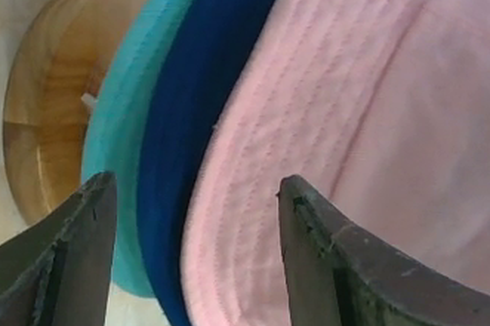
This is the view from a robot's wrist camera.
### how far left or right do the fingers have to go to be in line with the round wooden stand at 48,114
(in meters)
left by 0.070 m

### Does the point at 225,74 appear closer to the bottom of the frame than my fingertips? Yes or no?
no

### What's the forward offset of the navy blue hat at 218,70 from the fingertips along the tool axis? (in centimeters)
approx. 6.2 cm

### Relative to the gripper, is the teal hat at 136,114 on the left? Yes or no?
yes

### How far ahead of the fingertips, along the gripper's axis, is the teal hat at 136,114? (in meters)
approx. 0.053 m

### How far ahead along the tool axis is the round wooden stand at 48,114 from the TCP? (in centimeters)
approx. 9.1 cm

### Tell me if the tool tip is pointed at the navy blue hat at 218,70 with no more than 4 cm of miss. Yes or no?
yes

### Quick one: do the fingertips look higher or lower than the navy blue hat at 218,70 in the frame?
lower

